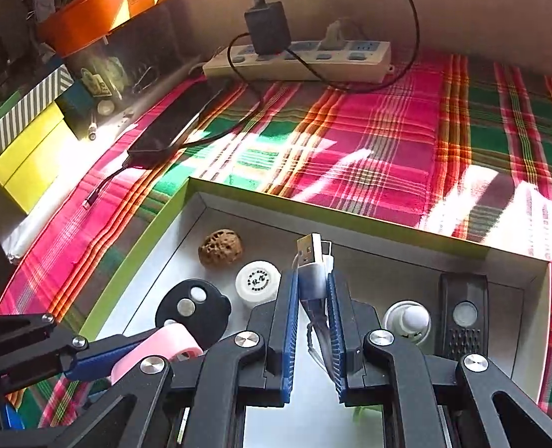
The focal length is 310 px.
> When you look at this picture and think about how far things are from the camera, which would you say is nearer, the spot at pixel x=201, y=304 or the spot at pixel x=542, y=39?
spot at pixel x=201, y=304
> The spot at pixel x=367, y=88 is it farther from camera than the spot at pixel x=532, y=274?
Yes
> How far is the spot at pixel x=370, y=188 from me, looking through this camera? Report lengths in meters. Round it. Number only.
0.21
> Depth check: is the spot at pixel x=223, y=274 in front of the spot at pixel x=337, y=28 from the camera's point of view?
Yes
